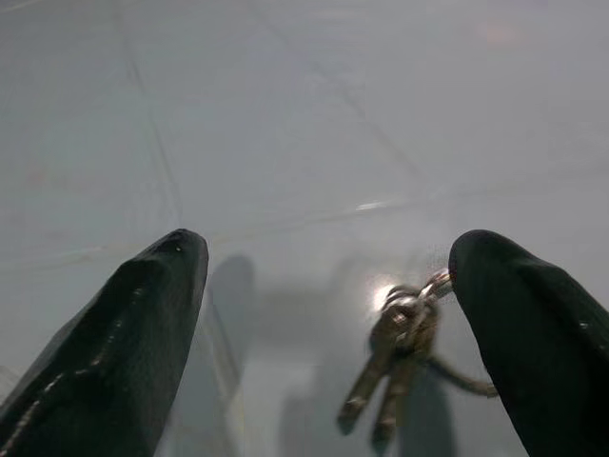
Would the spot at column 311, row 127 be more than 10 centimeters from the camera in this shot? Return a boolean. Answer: True
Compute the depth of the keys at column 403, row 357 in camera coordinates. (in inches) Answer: Roughly 5 inches.
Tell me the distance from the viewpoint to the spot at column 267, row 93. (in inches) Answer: 9 inches.
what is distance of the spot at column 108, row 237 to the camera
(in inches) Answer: About 6 inches.
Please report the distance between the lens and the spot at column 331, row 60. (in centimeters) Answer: It's roughly 26 centimeters from the lens.
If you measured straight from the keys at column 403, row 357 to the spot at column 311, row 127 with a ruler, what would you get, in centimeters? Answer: Roughly 13 centimeters.
